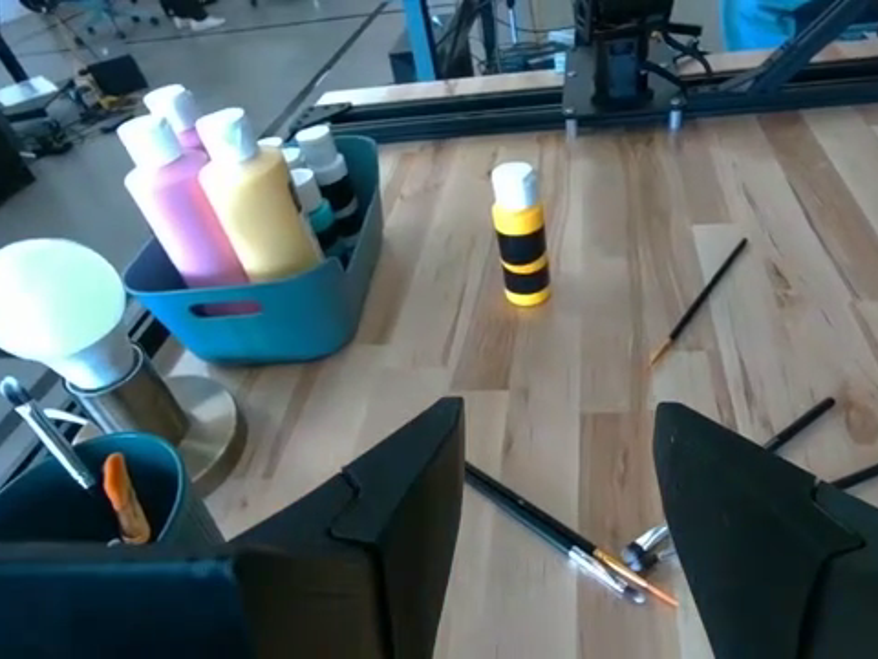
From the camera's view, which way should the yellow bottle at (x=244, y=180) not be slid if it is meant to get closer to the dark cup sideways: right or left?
right
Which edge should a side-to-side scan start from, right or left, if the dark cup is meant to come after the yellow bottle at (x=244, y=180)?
right
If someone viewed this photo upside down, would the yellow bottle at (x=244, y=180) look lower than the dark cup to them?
yes
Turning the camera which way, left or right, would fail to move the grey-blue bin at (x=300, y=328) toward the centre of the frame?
right
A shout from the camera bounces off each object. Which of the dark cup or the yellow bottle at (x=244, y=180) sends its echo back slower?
the yellow bottle
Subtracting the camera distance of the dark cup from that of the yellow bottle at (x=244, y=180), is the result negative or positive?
positive
